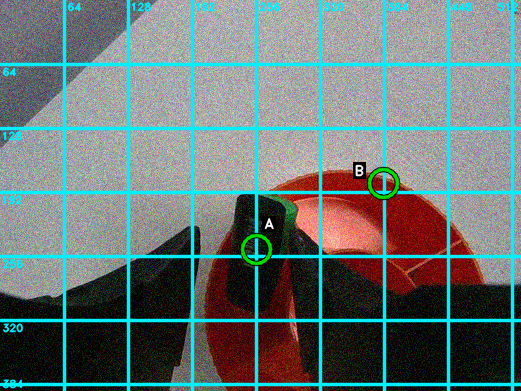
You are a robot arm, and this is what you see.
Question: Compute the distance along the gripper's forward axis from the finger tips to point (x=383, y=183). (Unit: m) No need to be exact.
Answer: 0.04m

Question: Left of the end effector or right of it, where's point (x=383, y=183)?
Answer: right

